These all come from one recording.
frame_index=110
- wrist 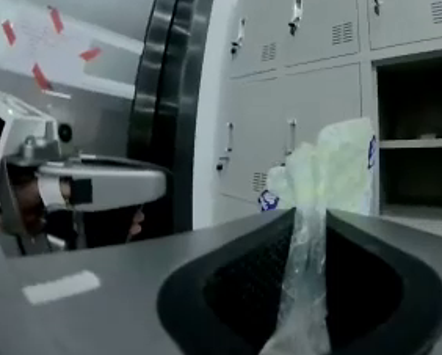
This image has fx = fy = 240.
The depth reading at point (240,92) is 86.2 centimeters.
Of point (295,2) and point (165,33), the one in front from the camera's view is point (295,2).
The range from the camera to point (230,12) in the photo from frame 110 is 90.9 centimeters.
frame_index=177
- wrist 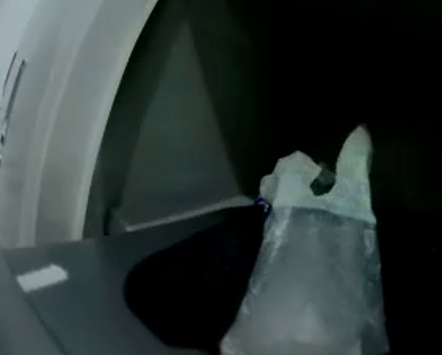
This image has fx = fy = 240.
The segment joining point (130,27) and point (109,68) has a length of 2.4 centimeters.
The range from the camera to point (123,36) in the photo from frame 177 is 11.5 centimeters.
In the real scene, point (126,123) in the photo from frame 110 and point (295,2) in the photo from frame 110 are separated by 79.8 centimeters, point to point.
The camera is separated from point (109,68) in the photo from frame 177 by 11.9 centimeters.
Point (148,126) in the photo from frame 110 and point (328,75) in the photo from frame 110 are 75.5 centimeters apart.
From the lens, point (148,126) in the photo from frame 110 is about 102.8 centimeters away.
